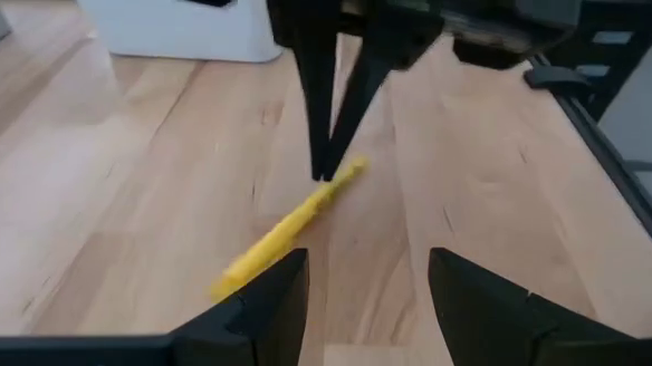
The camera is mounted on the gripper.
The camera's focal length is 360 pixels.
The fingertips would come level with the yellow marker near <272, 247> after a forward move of 0.086 m.
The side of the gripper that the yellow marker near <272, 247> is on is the left.
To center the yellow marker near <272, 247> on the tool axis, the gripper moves 0.047 m left and 0.036 m down.
